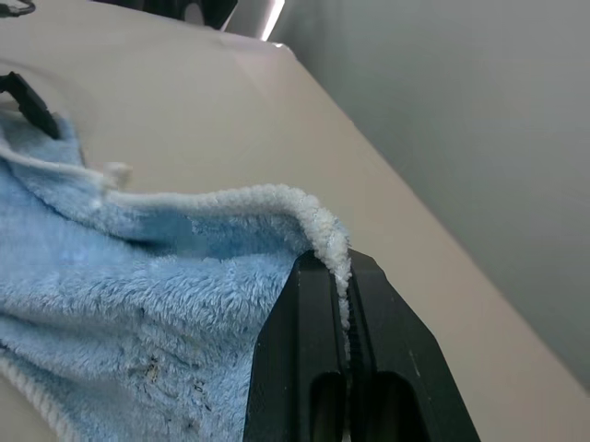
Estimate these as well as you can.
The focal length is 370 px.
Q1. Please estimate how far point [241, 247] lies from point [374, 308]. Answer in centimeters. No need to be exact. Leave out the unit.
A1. 4

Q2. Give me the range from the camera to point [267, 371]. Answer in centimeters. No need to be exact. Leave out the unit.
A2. 6

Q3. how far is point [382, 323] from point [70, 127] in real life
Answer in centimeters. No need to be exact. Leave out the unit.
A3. 39

